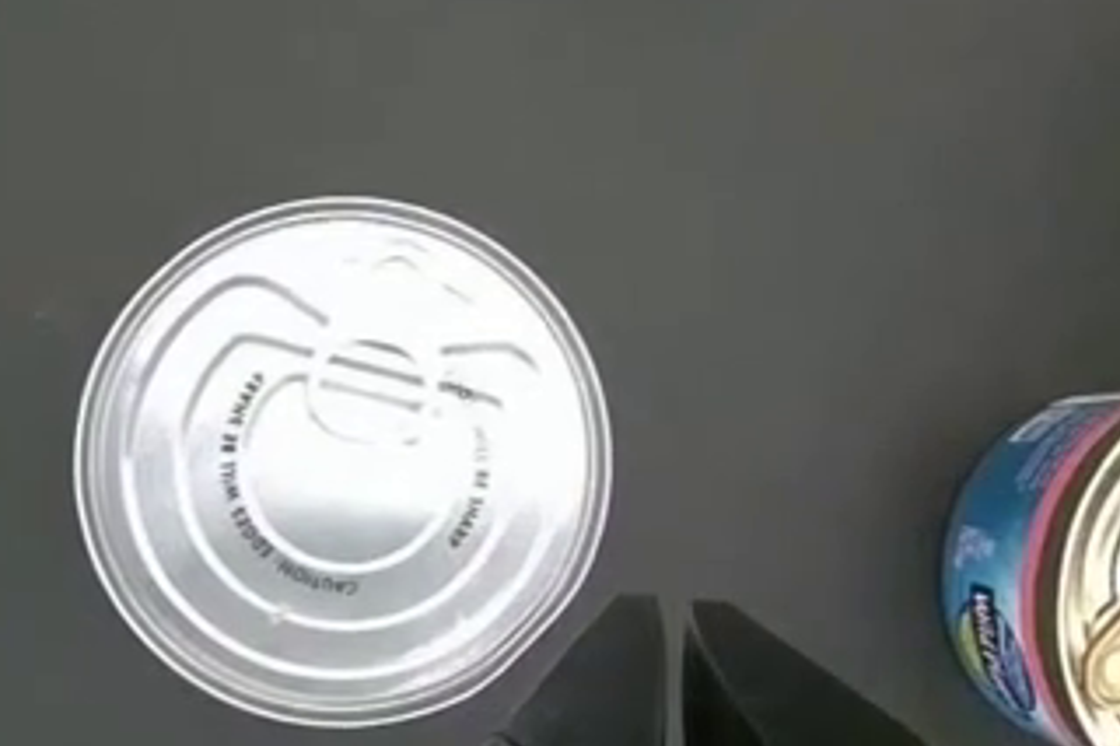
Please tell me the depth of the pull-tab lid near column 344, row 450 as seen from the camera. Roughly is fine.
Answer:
about 18 centimeters
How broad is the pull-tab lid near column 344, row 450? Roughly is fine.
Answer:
about 8 centimeters
